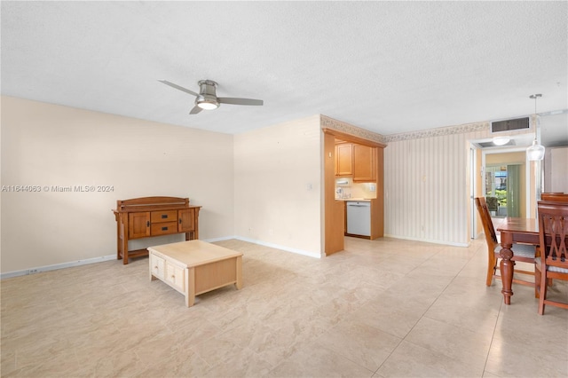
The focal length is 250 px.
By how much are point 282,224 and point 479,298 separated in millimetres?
3105

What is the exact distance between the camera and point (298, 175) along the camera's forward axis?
4637mm

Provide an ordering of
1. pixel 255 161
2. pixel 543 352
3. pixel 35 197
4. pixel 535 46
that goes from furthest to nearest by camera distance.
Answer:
pixel 255 161 > pixel 35 197 > pixel 535 46 > pixel 543 352

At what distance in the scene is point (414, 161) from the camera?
5527 millimetres

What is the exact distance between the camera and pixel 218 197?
18.9 ft

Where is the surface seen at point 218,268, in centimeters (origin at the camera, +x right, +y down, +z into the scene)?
(-73, 89, 285)

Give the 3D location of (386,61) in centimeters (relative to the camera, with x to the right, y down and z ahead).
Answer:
(100, -124, 247)

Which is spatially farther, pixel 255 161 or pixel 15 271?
pixel 255 161

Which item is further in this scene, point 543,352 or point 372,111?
point 372,111

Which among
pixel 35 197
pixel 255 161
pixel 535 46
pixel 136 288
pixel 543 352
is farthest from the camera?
pixel 255 161

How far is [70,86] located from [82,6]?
6.05 ft

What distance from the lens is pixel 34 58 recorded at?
2.40 metres

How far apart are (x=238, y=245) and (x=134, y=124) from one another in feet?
9.83

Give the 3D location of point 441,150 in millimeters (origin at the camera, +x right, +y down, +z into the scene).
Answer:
(3204, -785, 5156)

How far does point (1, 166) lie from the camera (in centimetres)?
342

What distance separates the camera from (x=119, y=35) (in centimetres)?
205

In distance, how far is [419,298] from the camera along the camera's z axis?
272cm

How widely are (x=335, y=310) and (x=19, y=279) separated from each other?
4.13 meters

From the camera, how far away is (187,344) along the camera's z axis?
1959mm

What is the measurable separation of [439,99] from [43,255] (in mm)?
6069

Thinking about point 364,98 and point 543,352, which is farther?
point 364,98

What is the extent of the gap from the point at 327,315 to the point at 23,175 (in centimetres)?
447

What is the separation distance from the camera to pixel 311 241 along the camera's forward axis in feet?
14.5
